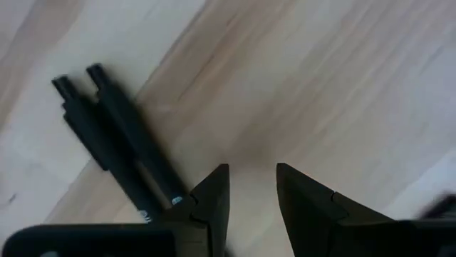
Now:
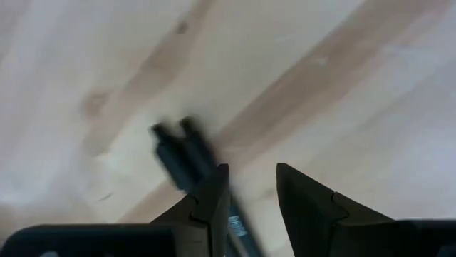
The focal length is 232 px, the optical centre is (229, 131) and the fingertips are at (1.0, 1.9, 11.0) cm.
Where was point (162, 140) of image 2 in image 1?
[69, 100]
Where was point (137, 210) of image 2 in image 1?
[59, 213]
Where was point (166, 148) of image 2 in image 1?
[81, 113]
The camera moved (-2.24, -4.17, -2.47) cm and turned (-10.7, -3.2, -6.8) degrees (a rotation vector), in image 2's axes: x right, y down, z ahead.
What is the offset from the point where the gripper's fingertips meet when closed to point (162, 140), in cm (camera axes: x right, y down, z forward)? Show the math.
Match in image 1: (69, 100)
Lens distortion: small
Without the rotation = (69, 100) rotated by (10.7, 3.2, 6.8) degrees = (87, 38)
Parallax in y = 38 − 140 = -102 px
Pixels from centre = 38 − 131 = -93 px
Depth = (focal length × move down − pixels from centre × move ahead) ÷ parallax = (232 × (-4.17) − (-93) × (-2.47)) ÷ (-102) = (-967.44 − 229.71) ÷ (-102) = -1197.15 ÷ (-102) = 11.7 cm
Right of the camera = (x − centre x) × depth ÷ focal length = (162 − 229) × 11.7 ÷ 232 = -3.4 cm
Down from the camera = (y − centre y) × depth ÷ focal length = (140 − 131) × 11.7 ÷ 232 = 0.5 cm
Offset = (right, down, depth) − fingertips = (-3.4, 0.5, 11.7) − (1.0, 1.9, 11.0) = (-4.4, -1.4, 0.7) cm
Between the fingers? maybe
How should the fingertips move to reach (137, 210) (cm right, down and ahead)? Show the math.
Match in image 1: (59, 213)
Lens distortion: small
Without the rotation = (59, 213) rotated by (10.7, 3.2, 6.8) degrees = (79, 147)
Parallax in y = 147 − 210 = -63 px
Pixels from centre = 147 − 131 = 16 px
Depth = (focal length × move down − pixels from centre × move ahead) ÷ parallax = (232 × (-4.17) − 16 × (-2.47)) ÷ (-63) = (-967.44 − (-39.52)) ÷ (-63) = -927.92 ÷ (-63) = 14.7 cm
Right of the camera = (x − centre x) × depth ÷ focal length = (137 − 229) × 14.7 ÷ 232 = -5.8 cm
Down from the camera = (y − centre y) × depth ÷ focal length = (210 − 131) × 14.7 ÷ 232 = 5.0 cm
Offset = (right, down, depth) − fingertips = (-5.8, 5.0, 14.7) − (1.0, 1.9, 11.0) = (-6.8, 3.1, 3.7) cm
Between the fingers? no
